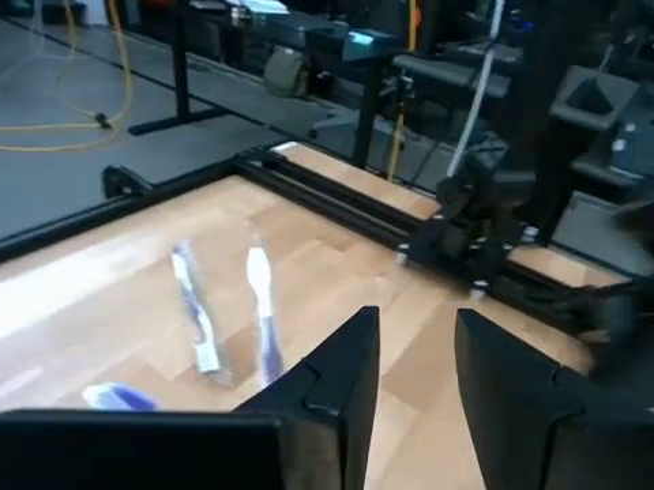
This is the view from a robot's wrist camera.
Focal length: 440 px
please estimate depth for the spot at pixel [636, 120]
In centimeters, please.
102 centimeters
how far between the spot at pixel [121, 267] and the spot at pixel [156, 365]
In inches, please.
6 inches
